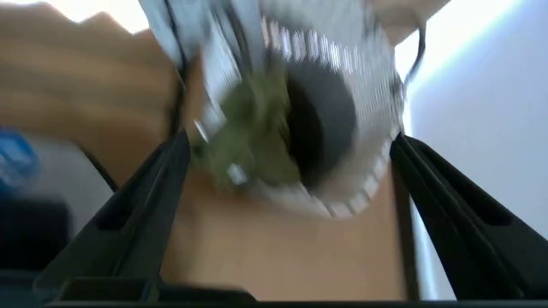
What's the range from the camera to the spot at 86,71?
1. 0.500 meters 2. 1.065 meters 3. 0.342 meters 4. 0.730 meters

4. 0.730 meters

Can you measure the spot at 343,79 to the spot at 214,34?
1. 0.166 meters 2. 0.081 meters 3. 0.341 meters

3. 0.341 meters

Tell me the distance from the viewpoint to the spot at 480,116.
1. 0.382 meters 2. 0.107 meters 3. 0.202 meters 4. 0.720 meters

4. 0.720 meters

Check whether the distance from the camera to the spot at 343,79 is below 0.4 meters.
1. Yes 2. No

2. No

Any idea how far the spot at 520,31 is from the spot at 365,101?
1. 0.282 meters 2. 0.430 meters 3. 0.656 meters

2. 0.430 meters

Identify the one closer to the camera: the spot at 520,31 or the spot at 214,34.
1. the spot at 214,34 2. the spot at 520,31

1. the spot at 214,34

Taking 1 meter as the threshold, is the spot at 366,83 beyond it from the camera?
1. No 2. Yes

1. No

Estimate the real-world distance between the spot at 86,71 and the spot at 366,83.
1. 0.711 meters 2. 0.485 meters 3. 1.044 meters

1. 0.711 meters

